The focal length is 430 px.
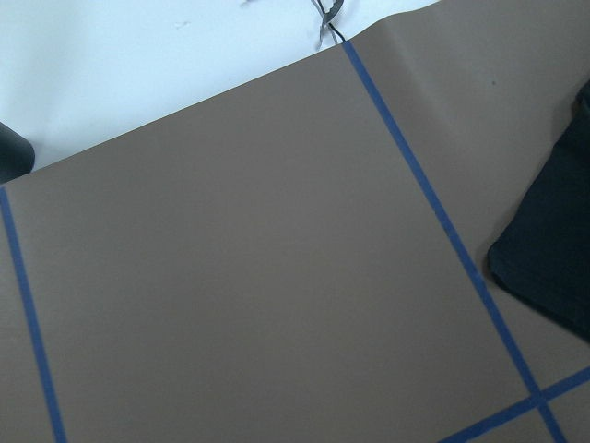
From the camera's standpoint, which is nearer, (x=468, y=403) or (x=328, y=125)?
(x=468, y=403)

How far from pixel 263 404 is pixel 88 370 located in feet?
0.55

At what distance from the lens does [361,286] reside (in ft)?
1.33

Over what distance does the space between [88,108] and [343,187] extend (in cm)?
38.0

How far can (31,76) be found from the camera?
1.960 feet

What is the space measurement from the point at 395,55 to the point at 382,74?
2.7 centimetres

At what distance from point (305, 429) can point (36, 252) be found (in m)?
0.31

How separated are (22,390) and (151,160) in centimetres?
25.0

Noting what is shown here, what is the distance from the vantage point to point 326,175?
0.44 meters

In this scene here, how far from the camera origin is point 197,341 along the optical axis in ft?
1.31

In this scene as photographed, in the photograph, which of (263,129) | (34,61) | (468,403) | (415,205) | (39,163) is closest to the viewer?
(468,403)

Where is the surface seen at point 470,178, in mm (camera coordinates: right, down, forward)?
(175, -46, 430)

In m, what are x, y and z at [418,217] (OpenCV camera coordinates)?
(0.120, -0.007, 0.422)

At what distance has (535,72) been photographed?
45.6cm

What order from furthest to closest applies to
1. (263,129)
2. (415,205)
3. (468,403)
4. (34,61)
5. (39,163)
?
(34,61) > (39,163) > (263,129) > (415,205) > (468,403)

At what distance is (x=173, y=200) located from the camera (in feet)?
1.43

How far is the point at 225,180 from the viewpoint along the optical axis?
44.0 centimetres

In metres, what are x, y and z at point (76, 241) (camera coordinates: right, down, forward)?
(-0.220, 0.017, 0.430)

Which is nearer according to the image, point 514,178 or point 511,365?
point 511,365

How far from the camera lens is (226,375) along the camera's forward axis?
1.284 feet

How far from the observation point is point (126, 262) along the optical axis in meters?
0.42

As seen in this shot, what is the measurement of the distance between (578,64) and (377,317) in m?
0.35

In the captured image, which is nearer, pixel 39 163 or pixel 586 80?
pixel 586 80
